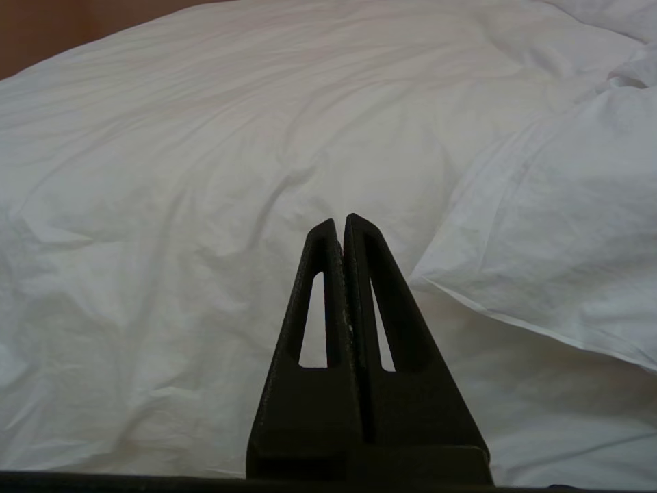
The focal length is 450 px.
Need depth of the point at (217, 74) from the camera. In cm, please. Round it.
72 cm
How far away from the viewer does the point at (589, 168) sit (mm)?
433 mm
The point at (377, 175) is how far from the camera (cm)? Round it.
45 cm
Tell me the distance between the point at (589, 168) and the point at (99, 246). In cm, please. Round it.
49 cm
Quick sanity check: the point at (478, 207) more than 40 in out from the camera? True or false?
false
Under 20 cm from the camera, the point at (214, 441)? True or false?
false
